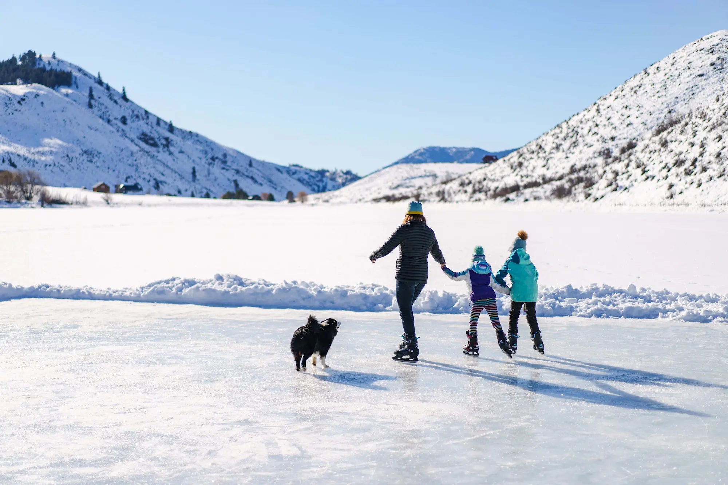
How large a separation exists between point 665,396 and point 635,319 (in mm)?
4671

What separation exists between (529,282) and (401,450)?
3.73 m

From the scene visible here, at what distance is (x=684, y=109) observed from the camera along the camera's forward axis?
6750 cm

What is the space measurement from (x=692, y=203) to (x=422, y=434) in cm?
3754

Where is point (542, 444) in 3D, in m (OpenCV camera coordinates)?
(1.29, 1.46, 4.50)

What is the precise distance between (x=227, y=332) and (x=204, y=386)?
9.47 ft

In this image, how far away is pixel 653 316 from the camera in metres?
10.3

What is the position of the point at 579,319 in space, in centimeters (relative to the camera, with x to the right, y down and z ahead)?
(348, 125, 1008)

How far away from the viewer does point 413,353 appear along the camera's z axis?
281 inches

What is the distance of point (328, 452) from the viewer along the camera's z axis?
4289mm

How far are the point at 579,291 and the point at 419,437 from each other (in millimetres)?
7678

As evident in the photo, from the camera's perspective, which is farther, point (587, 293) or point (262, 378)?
point (587, 293)

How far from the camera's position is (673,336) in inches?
340

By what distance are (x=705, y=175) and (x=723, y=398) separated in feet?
132

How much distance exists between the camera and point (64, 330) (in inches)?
339

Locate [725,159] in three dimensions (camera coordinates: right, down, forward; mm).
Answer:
(24343, -5562, 41938)

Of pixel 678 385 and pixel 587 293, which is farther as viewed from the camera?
pixel 587 293

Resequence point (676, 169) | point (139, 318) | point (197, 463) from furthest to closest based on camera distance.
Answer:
point (676, 169), point (139, 318), point (197, 463)

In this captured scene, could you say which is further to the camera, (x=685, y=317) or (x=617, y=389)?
(x=685, y=317)

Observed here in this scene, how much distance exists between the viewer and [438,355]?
7.54 meters

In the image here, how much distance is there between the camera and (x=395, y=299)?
1136 centimetres

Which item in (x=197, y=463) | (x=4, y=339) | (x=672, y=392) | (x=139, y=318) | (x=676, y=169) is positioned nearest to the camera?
(x=197, y=463)

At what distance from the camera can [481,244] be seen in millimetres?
21344
